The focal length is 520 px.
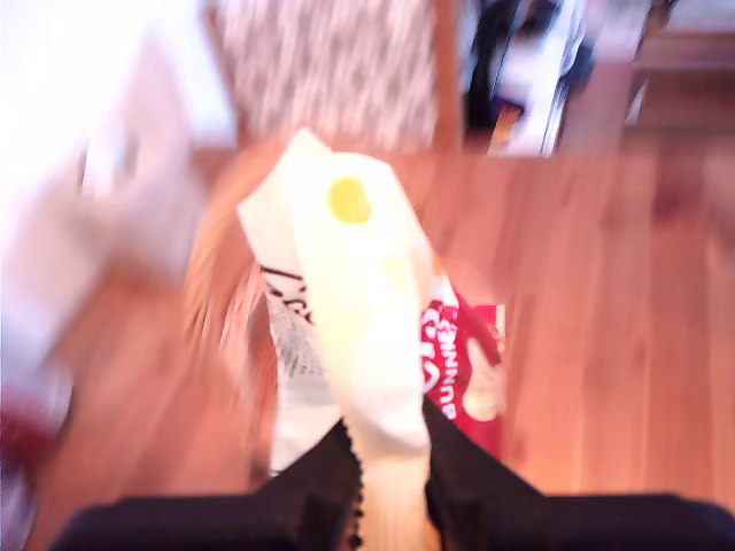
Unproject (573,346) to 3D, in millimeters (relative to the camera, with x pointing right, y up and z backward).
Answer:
(168, -54, -441)

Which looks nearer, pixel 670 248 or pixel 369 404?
pixel 369 404

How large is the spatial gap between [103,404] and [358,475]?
50.5cm

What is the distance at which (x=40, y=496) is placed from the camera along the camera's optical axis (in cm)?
46.5

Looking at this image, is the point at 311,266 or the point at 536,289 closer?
the point at 311,266

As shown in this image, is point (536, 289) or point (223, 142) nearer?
point (536, 289)

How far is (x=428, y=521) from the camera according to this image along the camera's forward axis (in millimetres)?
88

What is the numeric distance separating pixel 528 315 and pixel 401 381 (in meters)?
0.397

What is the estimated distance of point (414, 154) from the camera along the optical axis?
62.3cm

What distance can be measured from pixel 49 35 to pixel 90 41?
1.87 inches

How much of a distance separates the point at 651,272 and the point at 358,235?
1.445ft

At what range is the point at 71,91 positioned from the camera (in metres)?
0.578

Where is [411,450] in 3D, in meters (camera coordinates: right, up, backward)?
(0.006, -0.030, -0.092)

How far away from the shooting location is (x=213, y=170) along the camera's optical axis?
68.7cm

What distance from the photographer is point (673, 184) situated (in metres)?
0.516

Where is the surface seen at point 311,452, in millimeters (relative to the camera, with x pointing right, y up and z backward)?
(-11, -31, -93)

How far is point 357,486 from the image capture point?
8.5cm

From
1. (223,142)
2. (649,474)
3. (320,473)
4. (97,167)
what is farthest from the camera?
(223,142)

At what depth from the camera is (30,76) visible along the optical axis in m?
0.535

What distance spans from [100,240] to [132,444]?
27.5 centimetres

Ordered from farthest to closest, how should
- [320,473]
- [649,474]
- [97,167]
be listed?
[97,167]
[649,474]
[320,473]

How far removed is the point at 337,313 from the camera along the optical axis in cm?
9.8

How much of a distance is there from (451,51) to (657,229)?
0.966ft
